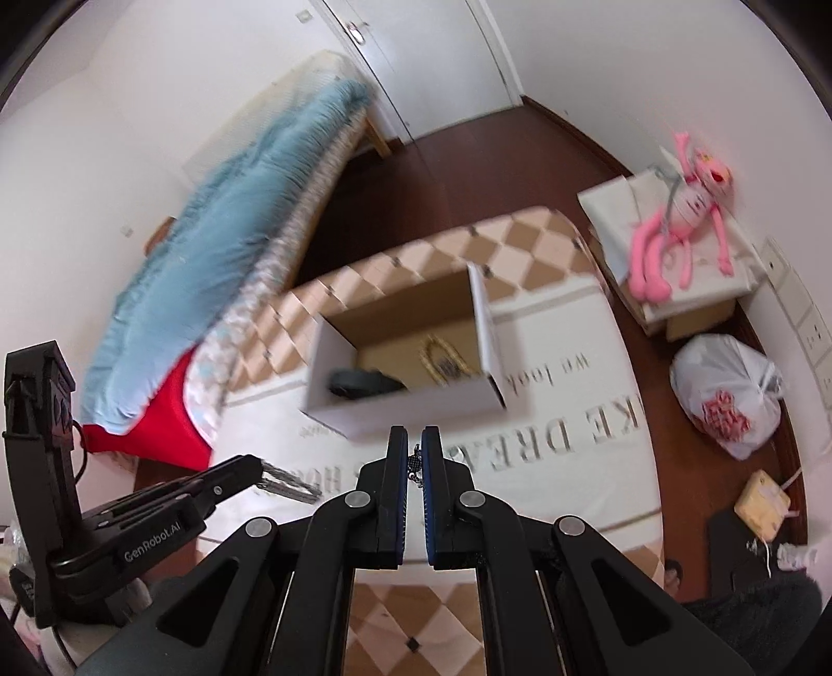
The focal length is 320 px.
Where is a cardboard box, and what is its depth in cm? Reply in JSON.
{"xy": [382, 334], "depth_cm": 37.9}
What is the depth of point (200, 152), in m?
1.721
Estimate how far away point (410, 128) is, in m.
1.901
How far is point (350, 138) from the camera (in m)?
1.294
